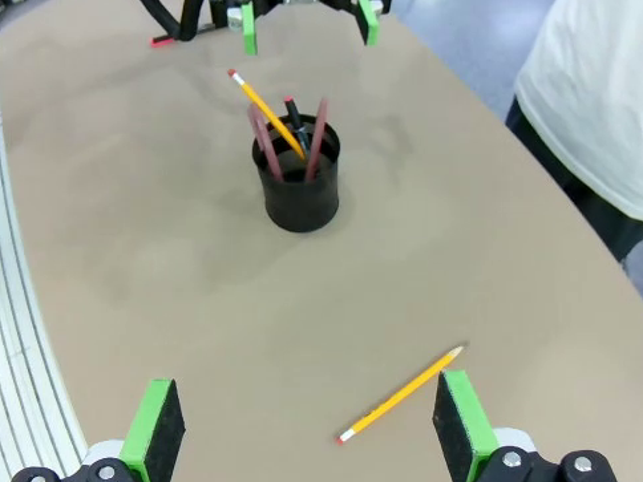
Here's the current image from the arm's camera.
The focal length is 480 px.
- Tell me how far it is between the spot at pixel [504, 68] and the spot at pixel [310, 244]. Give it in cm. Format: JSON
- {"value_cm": 180.3}
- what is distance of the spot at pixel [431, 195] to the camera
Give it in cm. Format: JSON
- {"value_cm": 53.5}
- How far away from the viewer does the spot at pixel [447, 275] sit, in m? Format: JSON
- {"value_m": 0.492}
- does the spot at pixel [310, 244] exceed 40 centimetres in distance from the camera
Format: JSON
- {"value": true}
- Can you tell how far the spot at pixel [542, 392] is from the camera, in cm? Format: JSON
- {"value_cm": 43.4}
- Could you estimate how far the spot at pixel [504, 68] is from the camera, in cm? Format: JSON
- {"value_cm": 192.8}
